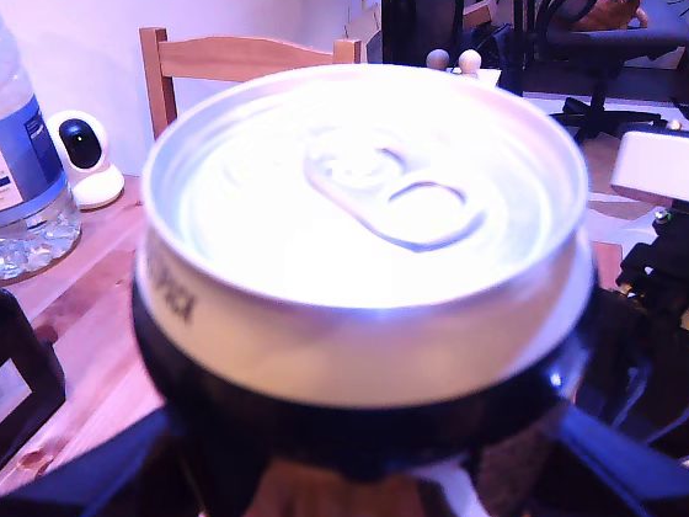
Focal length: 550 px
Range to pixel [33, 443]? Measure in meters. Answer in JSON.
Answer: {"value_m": 0.444}
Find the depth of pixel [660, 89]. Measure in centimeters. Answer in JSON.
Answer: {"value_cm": 260.9}
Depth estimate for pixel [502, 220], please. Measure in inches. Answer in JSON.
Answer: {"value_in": 2.6}
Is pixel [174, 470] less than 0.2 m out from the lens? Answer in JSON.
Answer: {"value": true}
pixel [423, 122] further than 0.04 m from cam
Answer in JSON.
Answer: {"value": true}
